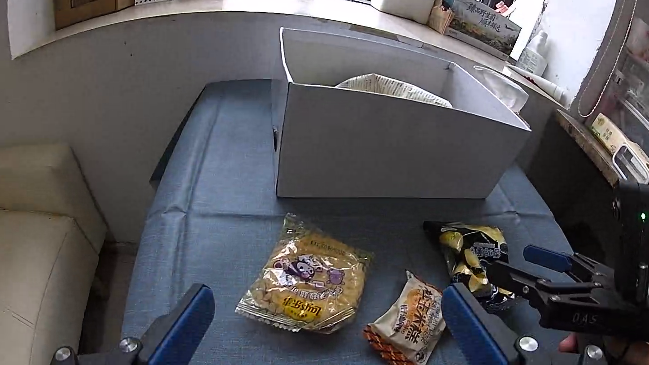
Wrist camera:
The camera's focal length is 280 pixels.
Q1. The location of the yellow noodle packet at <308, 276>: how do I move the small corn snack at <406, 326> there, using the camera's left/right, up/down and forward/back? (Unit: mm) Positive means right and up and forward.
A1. (-73, 37, 14)

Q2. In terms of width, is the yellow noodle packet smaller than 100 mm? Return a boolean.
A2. true

